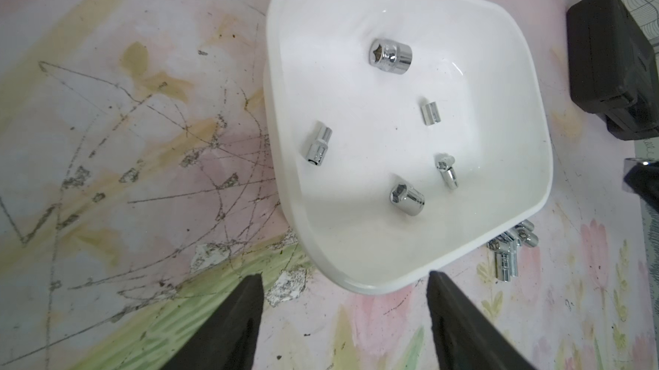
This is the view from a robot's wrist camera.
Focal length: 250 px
1. gap between jaw tips and the box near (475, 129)? I need it in mm.
237 mm
